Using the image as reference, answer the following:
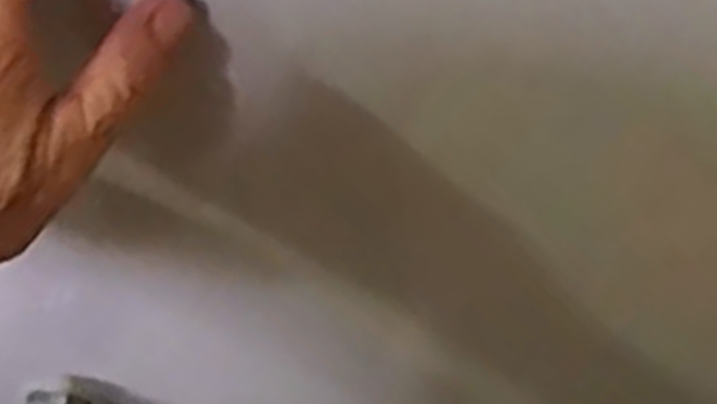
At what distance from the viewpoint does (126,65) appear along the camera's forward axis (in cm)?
34.9

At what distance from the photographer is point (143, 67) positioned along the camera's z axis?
35.2 cm

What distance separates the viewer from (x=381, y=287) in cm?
49.1

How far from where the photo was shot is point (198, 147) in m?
0.41

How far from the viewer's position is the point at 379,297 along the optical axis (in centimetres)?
49.6

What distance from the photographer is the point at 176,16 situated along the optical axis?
13.83 inches

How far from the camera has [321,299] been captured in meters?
0.52

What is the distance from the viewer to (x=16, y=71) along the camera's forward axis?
34.0 cm

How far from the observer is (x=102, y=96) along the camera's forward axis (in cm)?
34.8
